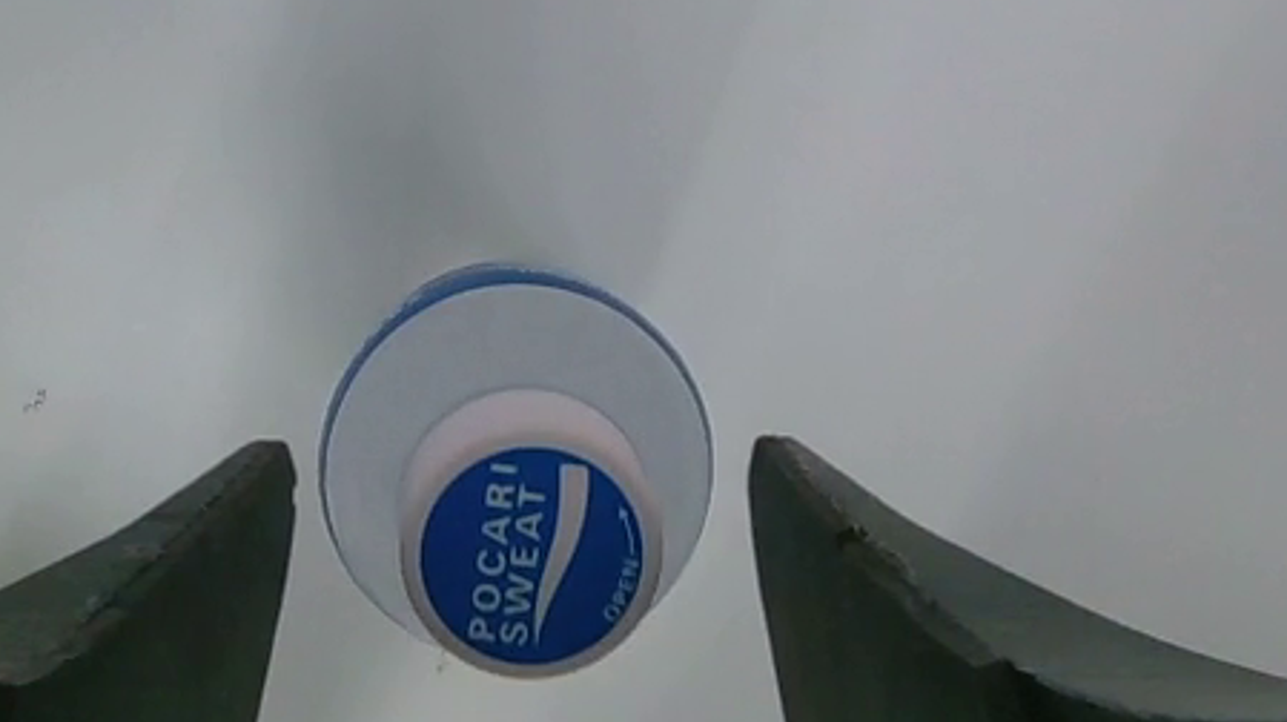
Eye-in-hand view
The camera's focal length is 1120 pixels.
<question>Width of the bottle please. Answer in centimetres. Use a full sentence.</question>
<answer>To fit around the bottle, the fingers should spread 5.8 centimeters.</answer>
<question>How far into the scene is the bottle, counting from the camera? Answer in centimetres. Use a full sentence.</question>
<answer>The bottle lies at roughly 12.6 centimeters from the camera.</answer>
